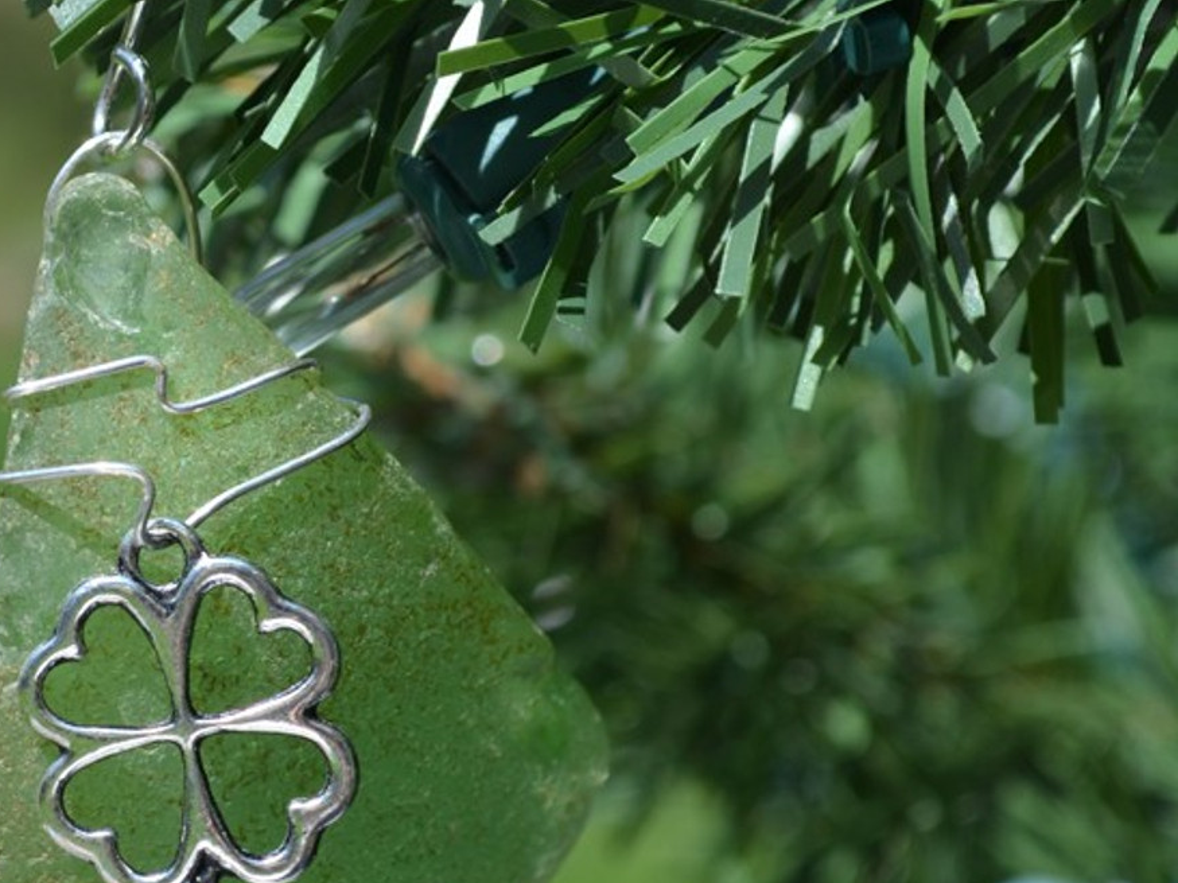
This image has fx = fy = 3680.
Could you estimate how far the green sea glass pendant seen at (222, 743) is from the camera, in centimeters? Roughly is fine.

about 19cm

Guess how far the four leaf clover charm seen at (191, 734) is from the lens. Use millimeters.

about 193mm

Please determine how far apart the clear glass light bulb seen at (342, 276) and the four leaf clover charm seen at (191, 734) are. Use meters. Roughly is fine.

about 0.03m

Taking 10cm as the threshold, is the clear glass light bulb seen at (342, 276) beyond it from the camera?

yes

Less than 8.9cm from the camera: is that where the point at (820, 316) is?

no

